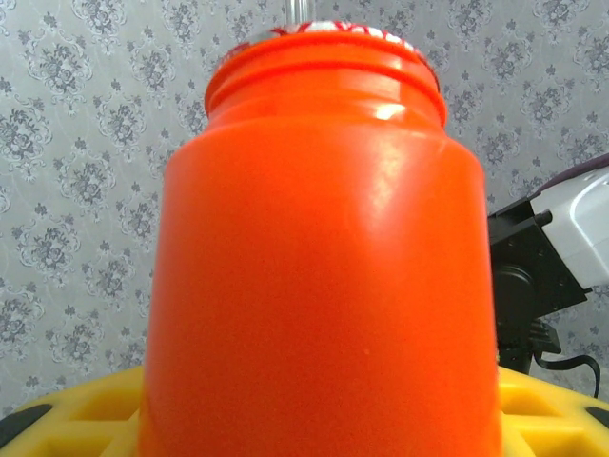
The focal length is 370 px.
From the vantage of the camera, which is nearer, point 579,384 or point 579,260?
point 579,260

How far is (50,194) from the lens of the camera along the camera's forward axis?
0.424m

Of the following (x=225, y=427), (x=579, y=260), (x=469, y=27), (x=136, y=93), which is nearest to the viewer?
(x=225, y=427)

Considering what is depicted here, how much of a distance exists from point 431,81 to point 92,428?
0.079 meters

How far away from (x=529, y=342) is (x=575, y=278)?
62mm

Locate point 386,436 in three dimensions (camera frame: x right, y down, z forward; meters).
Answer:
(0.009, 0.025, 0.045)

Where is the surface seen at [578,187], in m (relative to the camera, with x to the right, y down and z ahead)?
(0.169, -0.026, 0.232)

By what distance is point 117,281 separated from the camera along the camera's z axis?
1.652 ft

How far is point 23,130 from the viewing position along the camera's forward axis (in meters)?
0.394

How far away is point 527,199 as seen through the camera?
264mm

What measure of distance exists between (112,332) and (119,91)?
0.319 meters

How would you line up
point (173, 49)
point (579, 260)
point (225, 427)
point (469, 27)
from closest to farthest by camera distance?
1. point (225, 427)
2. point (579, 260)
3. point (173, 49)
4. point (469, 27)

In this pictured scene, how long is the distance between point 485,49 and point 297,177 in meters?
0.637

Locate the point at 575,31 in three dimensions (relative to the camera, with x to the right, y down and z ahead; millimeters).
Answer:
(356, -263, 494)

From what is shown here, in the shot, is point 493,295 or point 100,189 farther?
point 100,189

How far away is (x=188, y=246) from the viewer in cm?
5.4

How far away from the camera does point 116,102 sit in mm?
469

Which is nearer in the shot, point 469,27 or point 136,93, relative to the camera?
point 136,93

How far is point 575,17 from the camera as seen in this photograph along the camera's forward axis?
0.493m

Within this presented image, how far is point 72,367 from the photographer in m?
0.468

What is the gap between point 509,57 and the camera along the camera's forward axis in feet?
1.797

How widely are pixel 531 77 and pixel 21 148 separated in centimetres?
66.3

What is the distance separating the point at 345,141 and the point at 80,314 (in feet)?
1.723
